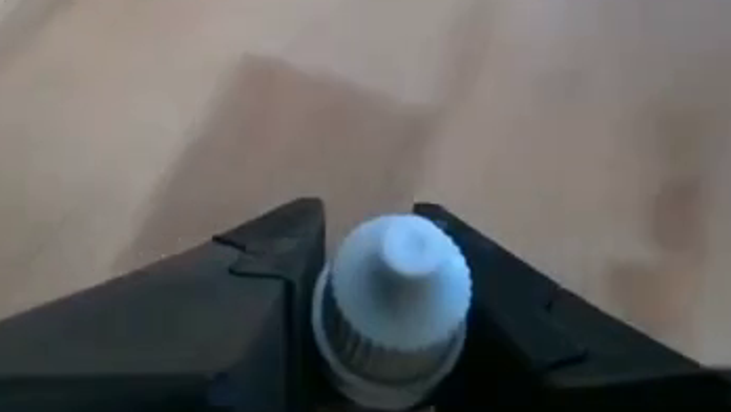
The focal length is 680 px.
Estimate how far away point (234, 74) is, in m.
0.14
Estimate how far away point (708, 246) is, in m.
0.12
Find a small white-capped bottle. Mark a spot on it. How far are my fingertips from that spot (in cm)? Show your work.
Where the fingertips would meet: at (376, 228), depth ≈ 10.9 cm
Small white-capped bottle: at (395, 301), depth ≈ 6.7 cm
Ahead = object depth − fingertip depth = 6.7 − 10.9 = -4.2 cm
Right of the fingertips ≈ -0.2 cm
Down from the fingertips ≈ 0.0 cm
Distance = √(ahead² + right² + down²) = √((-4.2)² + (-0.2)² + 0.0²) = 4.2 cm
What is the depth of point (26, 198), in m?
0.12
